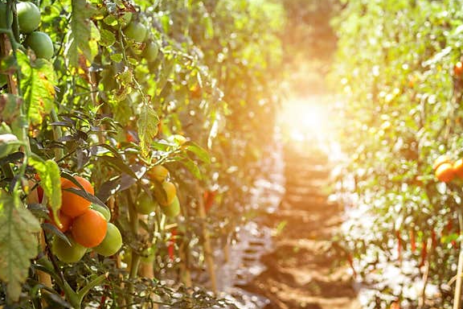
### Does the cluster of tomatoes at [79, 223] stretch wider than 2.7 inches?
yep

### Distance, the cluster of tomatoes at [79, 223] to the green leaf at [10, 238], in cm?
15.1 centimeters

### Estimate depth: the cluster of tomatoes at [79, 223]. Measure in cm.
111.1 centimeters

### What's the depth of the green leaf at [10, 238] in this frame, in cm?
96.8 centimeters

